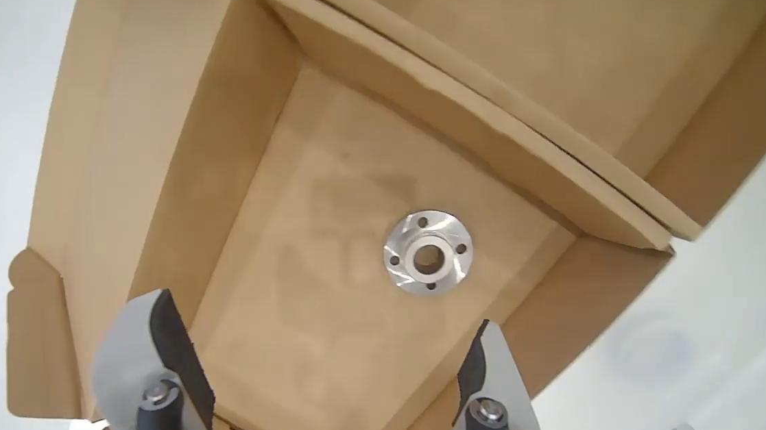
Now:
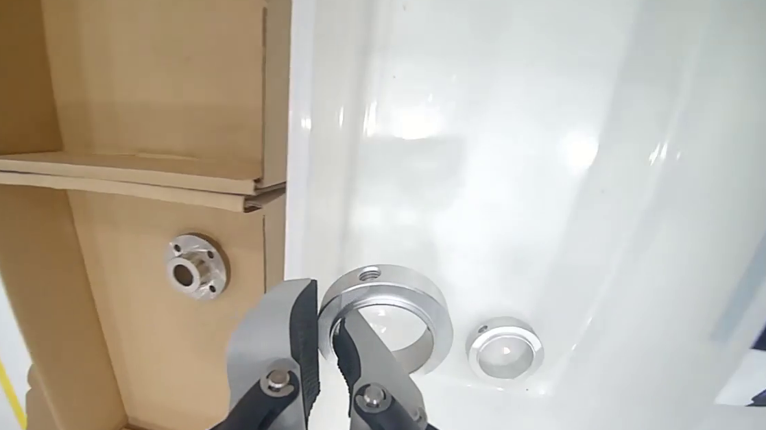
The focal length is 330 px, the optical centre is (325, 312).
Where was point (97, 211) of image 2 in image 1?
[327, 124]
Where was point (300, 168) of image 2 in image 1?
hidden
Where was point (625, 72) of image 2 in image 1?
out of view
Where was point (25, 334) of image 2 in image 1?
[148, 236]
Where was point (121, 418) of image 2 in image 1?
hidden
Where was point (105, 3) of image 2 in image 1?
out of view
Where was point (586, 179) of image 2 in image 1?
out of view
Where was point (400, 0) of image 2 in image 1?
out of view
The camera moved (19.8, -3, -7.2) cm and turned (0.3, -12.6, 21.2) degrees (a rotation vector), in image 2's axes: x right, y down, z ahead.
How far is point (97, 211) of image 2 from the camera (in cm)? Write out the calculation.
Match in image 1: (327, 124)
Lens distortion: too large to triangulate
Depth by eye ≈ 27.2 cm
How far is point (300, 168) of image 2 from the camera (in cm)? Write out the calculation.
Match in image 1: hidden, so can't triangulate
Depth by eye ≈ 21.7 cm
